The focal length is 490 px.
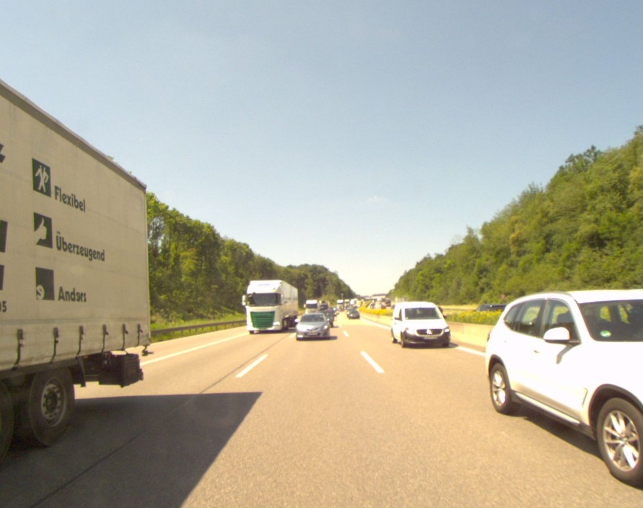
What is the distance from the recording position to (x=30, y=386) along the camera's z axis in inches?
208

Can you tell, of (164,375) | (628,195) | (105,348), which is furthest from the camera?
(628,195)

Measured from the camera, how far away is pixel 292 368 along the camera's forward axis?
1398cm

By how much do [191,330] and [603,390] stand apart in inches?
1555

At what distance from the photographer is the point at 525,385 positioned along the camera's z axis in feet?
19.0

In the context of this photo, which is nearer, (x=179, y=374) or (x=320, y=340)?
(x=179, y=374)

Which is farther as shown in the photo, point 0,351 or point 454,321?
point 454,321

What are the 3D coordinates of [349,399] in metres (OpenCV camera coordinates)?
(0.49, 2.72, 8.92)

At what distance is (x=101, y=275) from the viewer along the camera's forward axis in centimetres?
728

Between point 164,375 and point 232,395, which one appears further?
point 164,375

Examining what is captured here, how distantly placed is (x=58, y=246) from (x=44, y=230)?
0.33 metres

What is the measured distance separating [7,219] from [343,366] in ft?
33.8

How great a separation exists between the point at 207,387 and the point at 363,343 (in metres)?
13.1

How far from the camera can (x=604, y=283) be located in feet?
206

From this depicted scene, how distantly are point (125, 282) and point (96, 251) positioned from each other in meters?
1.08

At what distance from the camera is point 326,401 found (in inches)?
344

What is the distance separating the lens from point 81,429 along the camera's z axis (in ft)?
23.3

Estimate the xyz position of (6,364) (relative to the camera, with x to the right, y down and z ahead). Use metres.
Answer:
(-3.22, 1.14, 4.89)

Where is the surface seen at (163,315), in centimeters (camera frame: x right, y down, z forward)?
(-2357, 941, 7221)

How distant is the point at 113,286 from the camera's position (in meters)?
7.57

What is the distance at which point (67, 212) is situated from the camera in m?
6.41

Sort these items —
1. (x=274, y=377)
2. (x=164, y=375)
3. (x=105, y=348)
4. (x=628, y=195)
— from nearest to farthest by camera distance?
(x=105, y=348) < (x=274, y=377) < (x=164, y=375) < (x=628, y=195)

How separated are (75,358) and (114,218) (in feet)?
8.29
